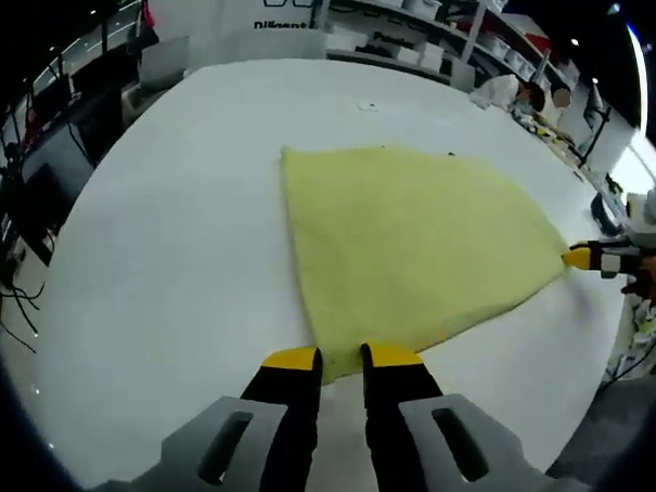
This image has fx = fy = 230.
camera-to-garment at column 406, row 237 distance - 0.168 meters
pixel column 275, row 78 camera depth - 0.436 meters
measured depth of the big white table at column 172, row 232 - 0.156 meters
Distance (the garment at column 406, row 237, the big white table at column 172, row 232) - 0.186 meters
